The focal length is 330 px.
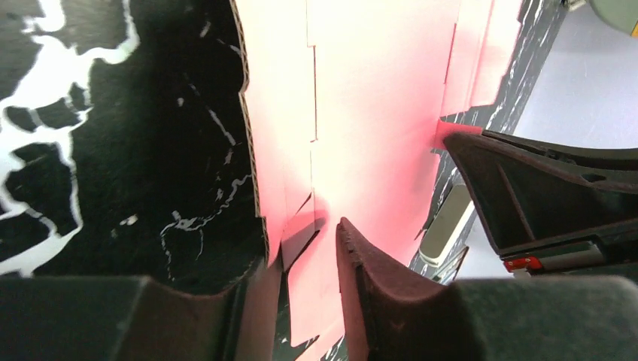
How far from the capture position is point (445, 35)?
7.50 inches

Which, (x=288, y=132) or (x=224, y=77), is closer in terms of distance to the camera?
(x=224, y=77)

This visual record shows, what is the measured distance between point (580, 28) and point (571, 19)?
2.5cm

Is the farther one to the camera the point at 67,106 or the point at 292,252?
the point at 292,252

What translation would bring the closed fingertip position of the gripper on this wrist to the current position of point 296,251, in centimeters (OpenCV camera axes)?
(-0.6, 1.4, 0.3)

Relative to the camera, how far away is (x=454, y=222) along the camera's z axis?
387mm

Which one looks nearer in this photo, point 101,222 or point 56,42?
point 56,42

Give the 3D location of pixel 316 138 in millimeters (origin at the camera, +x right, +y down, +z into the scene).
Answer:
(1, -19, 137)

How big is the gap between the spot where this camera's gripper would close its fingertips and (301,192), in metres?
0.016

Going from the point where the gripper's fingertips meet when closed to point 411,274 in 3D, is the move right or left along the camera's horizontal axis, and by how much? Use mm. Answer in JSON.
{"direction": "right", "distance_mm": 27}

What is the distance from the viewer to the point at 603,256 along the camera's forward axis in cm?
16.1

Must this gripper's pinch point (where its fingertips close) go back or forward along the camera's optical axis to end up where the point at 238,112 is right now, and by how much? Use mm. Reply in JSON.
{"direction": "back", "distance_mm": 35}

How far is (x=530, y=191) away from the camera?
0.184 meters

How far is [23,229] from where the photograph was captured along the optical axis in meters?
0.079

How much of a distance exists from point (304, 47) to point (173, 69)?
48mm

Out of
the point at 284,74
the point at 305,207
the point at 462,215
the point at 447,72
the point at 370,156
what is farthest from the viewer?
the point at 462,215

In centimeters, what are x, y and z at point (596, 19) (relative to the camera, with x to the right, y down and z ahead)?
(49.6, -28.6, 56.3)

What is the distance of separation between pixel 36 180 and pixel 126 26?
43 mm

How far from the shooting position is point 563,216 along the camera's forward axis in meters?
0.174

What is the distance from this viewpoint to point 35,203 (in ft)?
0.258

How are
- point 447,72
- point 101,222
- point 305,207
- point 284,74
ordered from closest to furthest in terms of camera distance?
point 101,222
point 284,74
point 305,207
point 447,72

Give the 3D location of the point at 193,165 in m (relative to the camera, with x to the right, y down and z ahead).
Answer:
(-0.040, -0.006, 0.109)

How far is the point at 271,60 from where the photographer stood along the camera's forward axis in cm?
10.9

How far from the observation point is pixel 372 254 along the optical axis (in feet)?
0.317

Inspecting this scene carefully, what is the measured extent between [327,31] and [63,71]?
8.6cm

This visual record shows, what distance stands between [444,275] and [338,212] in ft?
1.944

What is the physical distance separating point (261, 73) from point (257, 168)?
0.033m
